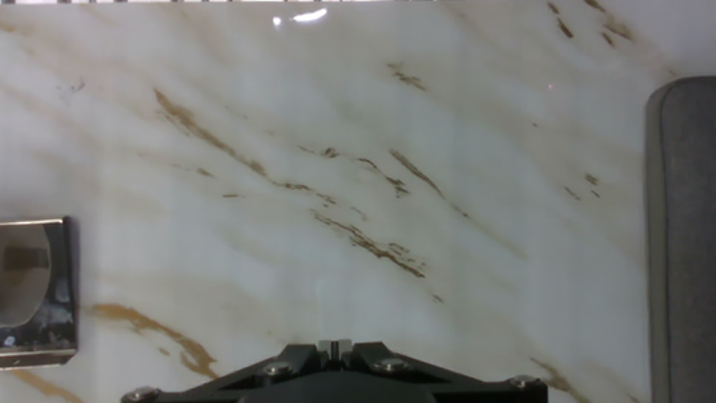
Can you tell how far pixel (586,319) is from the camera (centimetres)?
43.2 centimetres.
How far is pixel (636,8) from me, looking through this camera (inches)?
17.0 inches.
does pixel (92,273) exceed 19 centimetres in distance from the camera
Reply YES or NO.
YES.
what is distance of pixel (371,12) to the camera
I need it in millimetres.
426 millimetres.
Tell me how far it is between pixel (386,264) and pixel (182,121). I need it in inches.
7.0 inches.
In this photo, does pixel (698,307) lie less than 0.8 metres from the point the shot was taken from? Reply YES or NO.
YES.
